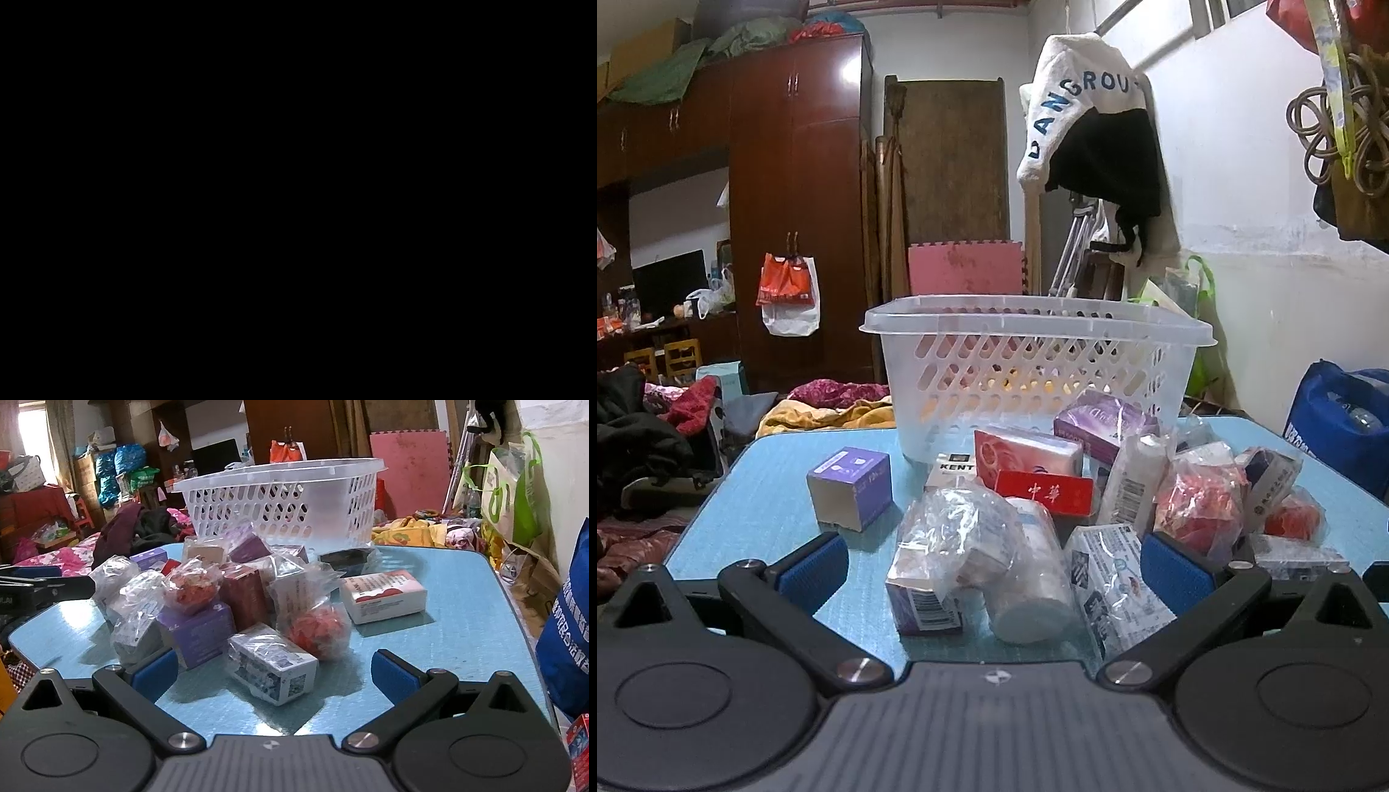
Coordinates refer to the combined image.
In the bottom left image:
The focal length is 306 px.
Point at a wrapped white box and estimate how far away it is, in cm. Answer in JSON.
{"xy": [272, 668], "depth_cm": 18.0}
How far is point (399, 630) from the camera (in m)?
0.241
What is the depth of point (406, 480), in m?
2.481
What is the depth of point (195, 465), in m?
3.168
